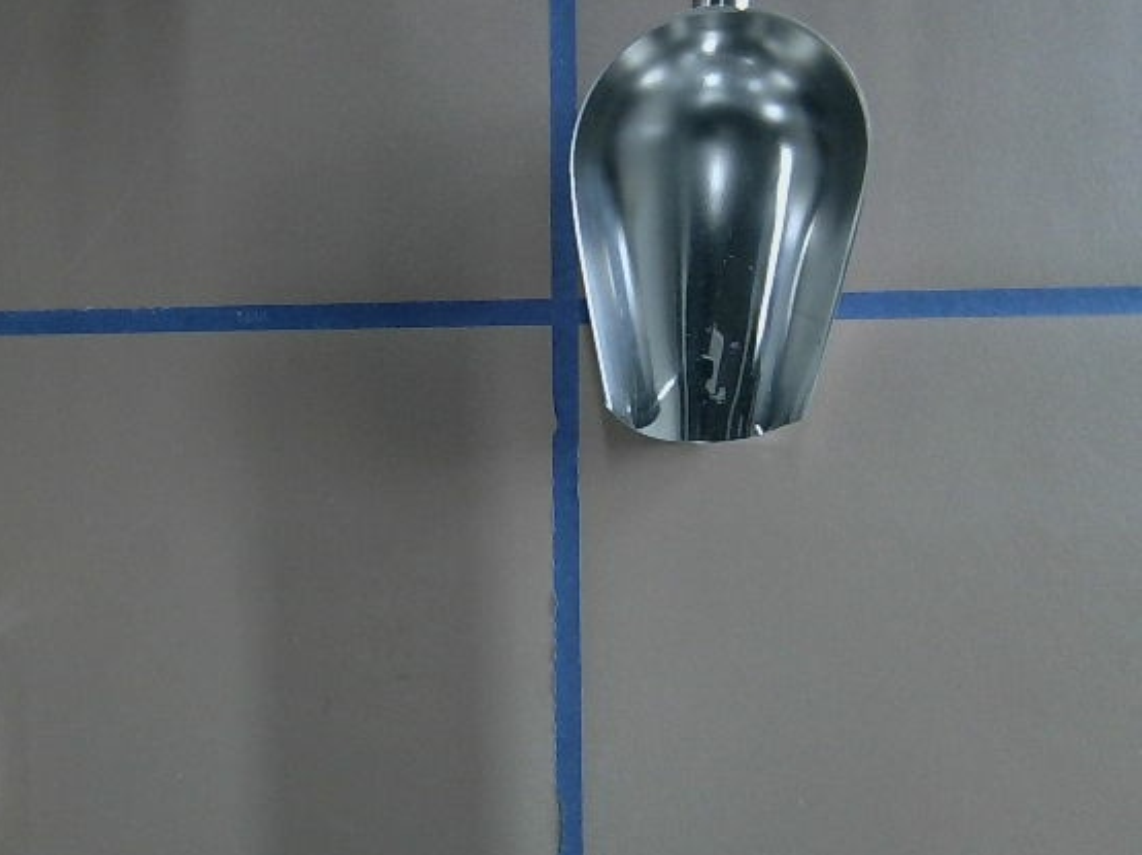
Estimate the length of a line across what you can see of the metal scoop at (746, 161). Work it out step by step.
Real size ≈ 9.6 cm
Opposite edges: (569, 161), (866, 161)
Apparent size = 866 − 569 = 297 px
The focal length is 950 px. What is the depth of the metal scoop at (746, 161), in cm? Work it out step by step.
Depth = focal length × real size ÷ apparent size = 950 × 9.6 ÷ 297 = 30.7 cm
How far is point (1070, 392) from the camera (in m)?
0.34
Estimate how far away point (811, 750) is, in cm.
34.9
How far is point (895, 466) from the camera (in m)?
0.35
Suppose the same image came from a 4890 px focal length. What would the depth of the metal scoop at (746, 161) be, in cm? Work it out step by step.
Depth = focal length × real size ÷ apparent size = 4890 × 9.6 ÷ 297 = 158.1 cm
